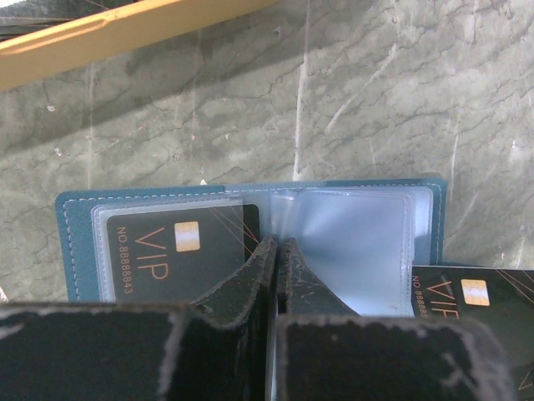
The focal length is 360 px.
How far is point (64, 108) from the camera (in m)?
0.13
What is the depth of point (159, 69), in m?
0.13
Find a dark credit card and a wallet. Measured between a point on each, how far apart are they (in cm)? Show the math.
Dark credit card: at (514, 300), depth ≈ 12.5 cm
Wallet: at (158, 241), depth ≈ 13.1 cm
Offset across the image ≈ 12.8 cm
Depth offset = 13.1 - 12.5 = 0.6 cm
Straight-line distance = √(offset across the image² + depth offset²) = √(12.8² + 0.6²) = 12.8 cm
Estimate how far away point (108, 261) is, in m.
0.13
